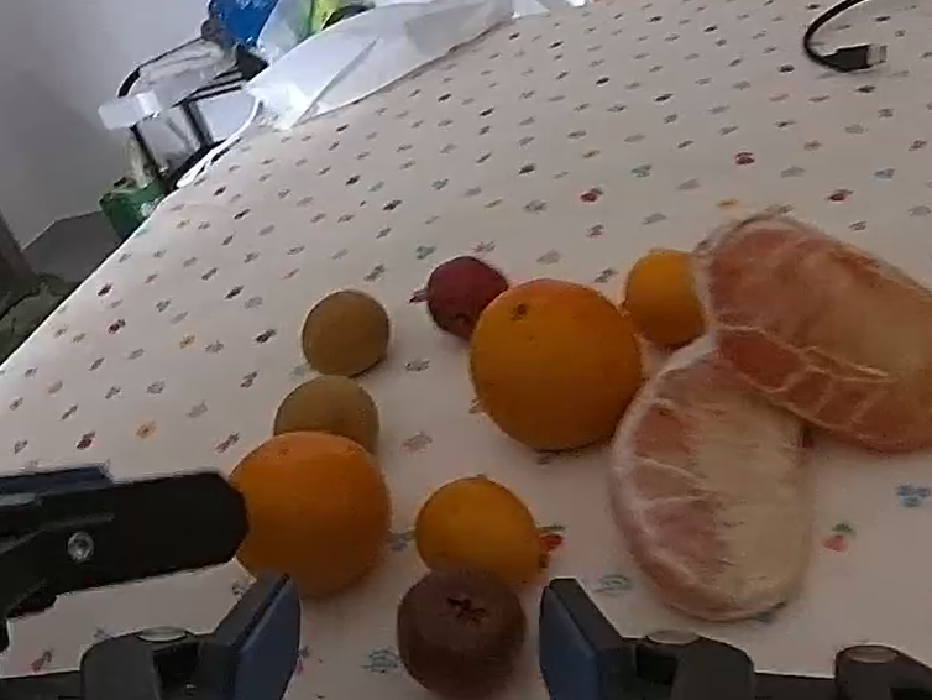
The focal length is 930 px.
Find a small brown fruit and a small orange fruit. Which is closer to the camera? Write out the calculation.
Small brown fruit: at (345, 335), depth: about 27.2 cm
Small orange fruit: at (559, 369), depth: about 20.6 cm
Compare the depths: 20.6 < 27.2
Closer to the camera: small orange fruit
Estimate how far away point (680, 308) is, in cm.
22.9
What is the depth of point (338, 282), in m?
0.333
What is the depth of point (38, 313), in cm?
242.4
